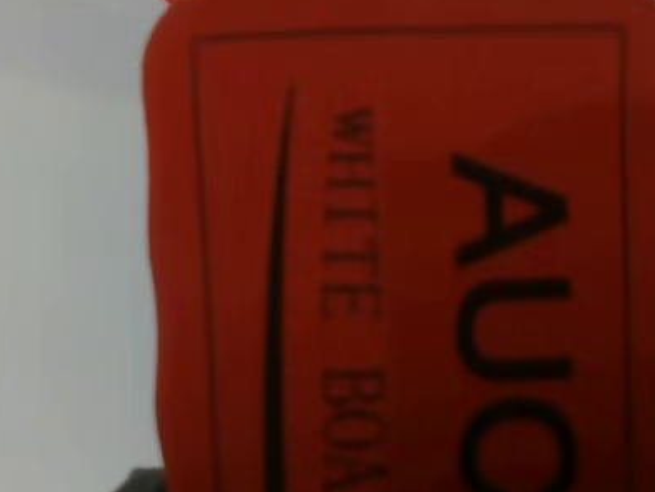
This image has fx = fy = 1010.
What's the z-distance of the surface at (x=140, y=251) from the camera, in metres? 0.186m
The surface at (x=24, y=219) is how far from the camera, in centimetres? 18.7cm
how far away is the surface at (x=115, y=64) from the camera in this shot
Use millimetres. 180mm
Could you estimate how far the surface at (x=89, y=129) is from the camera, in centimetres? 18.1cm
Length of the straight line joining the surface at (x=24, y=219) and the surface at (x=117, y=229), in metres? 0.017m
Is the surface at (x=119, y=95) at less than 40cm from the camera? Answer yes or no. yes
